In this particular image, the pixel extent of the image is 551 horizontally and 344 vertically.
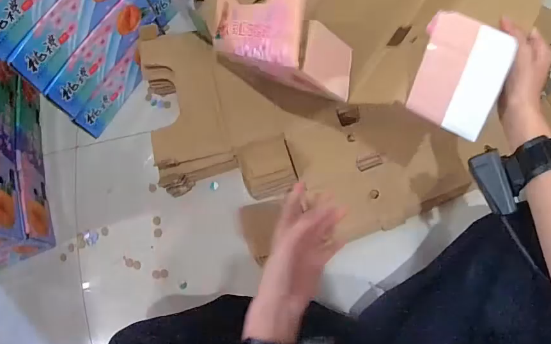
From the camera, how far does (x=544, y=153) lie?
1.004 ft

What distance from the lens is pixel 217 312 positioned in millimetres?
524

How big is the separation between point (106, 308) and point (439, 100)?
2.133 ft

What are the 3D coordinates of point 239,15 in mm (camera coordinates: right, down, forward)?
(-57, -213, 515)

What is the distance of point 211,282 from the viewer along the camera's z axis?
625 millimetres

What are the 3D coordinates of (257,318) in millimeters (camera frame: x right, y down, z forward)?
(-24, 141, 361)

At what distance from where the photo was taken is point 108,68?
2.156 feet

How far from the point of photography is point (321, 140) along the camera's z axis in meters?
0.614

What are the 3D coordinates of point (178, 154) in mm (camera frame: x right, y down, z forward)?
(-161, -23, 633)

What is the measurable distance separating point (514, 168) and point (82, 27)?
0.639m

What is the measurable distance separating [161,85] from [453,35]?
0.542 metres

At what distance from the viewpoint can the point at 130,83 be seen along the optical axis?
731 millimetres

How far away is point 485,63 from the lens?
11.94 inches

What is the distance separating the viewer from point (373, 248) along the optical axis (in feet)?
1.930

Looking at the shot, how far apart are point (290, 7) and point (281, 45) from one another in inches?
1.82

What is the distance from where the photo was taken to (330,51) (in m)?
0.459
